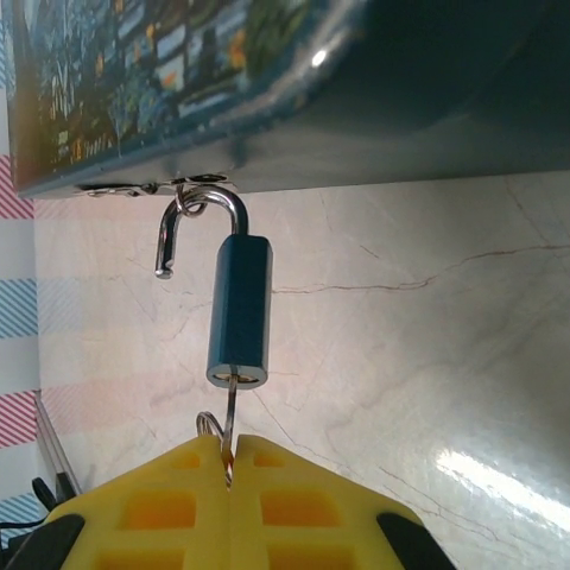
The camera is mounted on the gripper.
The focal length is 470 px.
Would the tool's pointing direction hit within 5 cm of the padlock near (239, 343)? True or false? true
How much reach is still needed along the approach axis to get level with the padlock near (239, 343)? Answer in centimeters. It's 0.6 cm.
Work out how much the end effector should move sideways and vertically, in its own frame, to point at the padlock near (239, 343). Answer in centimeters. It's 0.2 cm right and 2.4 cm up.
